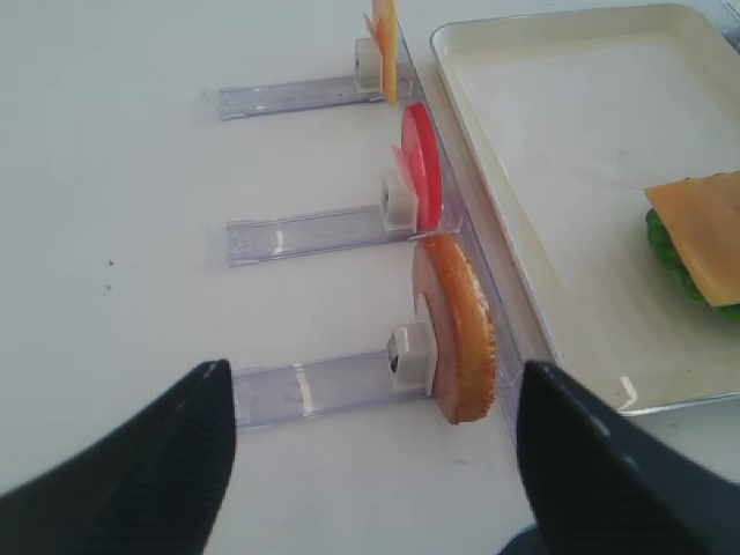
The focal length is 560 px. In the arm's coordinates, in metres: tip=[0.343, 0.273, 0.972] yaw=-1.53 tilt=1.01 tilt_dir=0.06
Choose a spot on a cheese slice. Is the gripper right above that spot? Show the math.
Cheese slice: at (384, 47)
Spot straight below the gripper: (390, 552)
Gap right in the picture ~ 0.008 m
Gap up in the picture ~ 0.343 m
Picture right, in the arm's axes = (cos(yaw), sin(yaw)) = (cos(-1.53), sin(-1.53)) = (0.041, -0.999)
Picture up, in the arm's axes = (-sin(yaw), cos(yaw)) = (0.999, 0.041)
Move = gap right * picture right + gap up * picture up = 0.008 * (0.041, -0.999) + 0.343 * (0.999, 0.041) = (0.343, 0.006) m
New position = tip + move = (0.343, 0.273) + (0.343, 0.006) = (0.686, 0.279) m
Distance to move = sqrt(0.343**2 + 0.006**2) = 0.343 m
Lined up (within 0.02 m)? 0.343 >= 0.02, so no
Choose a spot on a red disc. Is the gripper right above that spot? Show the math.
Red disc: at (422, 180)
Spot straight below the gripper: (390, 552)
Gap right in the picture ~ 0.028 m
Gap up in the picture ~ 0.201 m
Picture right, in the arm's axes = (cos(yaw), sin(yaw)) = (cos(-1.53), sin(-1.53)) = (0.041, -0.999)
Picture up, in the arm's axes = (-sin(yaw), cos(yaw)) = (0.999, 0.041)
Move = gap right * picture right + gap up * picture up = 0.028 * (0.041, -0.999) + 0.201 * (0.999, 0.041) = (0.202, -0.020) m
New position = tip + move = (0.343, 0.273) + (0.202, -0.020) = (0.545, 0.253) m
Distance to move = sqrt(0.202**2 + (-0.020)**2) = 0.203 m
Lined up (within 0.02 m)? 0.203 >= 0.02, so no
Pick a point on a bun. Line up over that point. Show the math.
Bun: at (457, 330)
Spot straight below the gripper: (390, 552)
Gap right in the picture ~ 0.034 m
Gap up in the picture ~ 0.074 m
Picture right, in the arm's axes = (cos(yaw), sin(yaw)) = (cos(-1.53), sin(-1.53)) = (0.041, -0.999)
Picture up, in the arm's axes = (-sin(yaw), cos(yaw)) = (0.999, 0.041)
Move = gap right * picture right + gap up * picture up = 0.034 * (0.041, -0.999) + 0.074 * (0.999, 0.041) = (0.075, -0.031) m
New position = tip + move = (0.343, 0.273) + (0.075, -0.031) = (0.418, 0.242) m
Distance to move = sqrt(0.075**2 + (-0.031)**2) = 0.081 m
Already lined up (within 0.02 m)? 0.081 >= 0.02, so no
